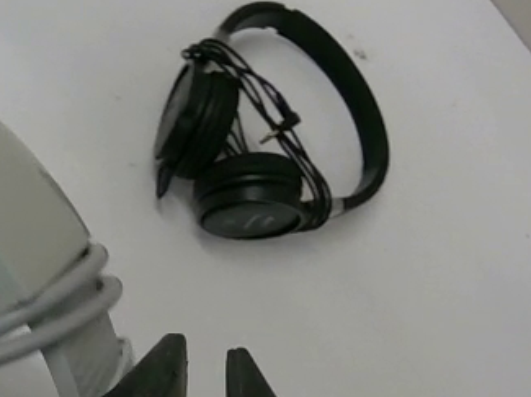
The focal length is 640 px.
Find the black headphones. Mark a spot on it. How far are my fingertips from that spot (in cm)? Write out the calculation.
Where the fingertips would meet: at (203, 359), depth ≈ 14.9 cm
Black headphones: at (244, 191), depth ≈ 36.8 cm
Ahead = object depth - fingertip depth = 36.8 - 14.9 = 21.9 cm
Right of the fingertips ≈ 1.5 cm
Down from the fingertips ≈ -6.7 cm
Straight-line distance = √(ahead² + right² + down²) = √(21.9² + 1.5² + (-6.7)²) = 23.0 cm
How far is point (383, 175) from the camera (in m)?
0.437
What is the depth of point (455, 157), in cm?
49.8
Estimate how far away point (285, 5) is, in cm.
47.4
